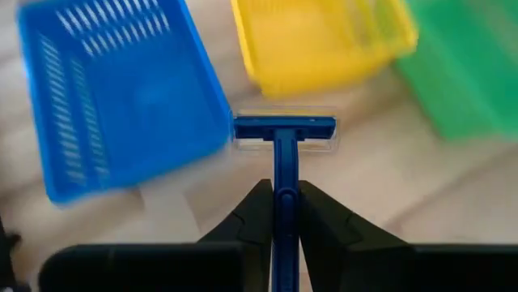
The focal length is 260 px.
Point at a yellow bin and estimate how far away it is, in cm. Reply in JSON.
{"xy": [319, 44], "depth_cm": 23.6}
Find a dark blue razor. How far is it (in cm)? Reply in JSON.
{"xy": [285, 130], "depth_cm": 10.4}
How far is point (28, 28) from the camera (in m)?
0.18
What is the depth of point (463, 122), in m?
0.22
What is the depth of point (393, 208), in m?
0.20
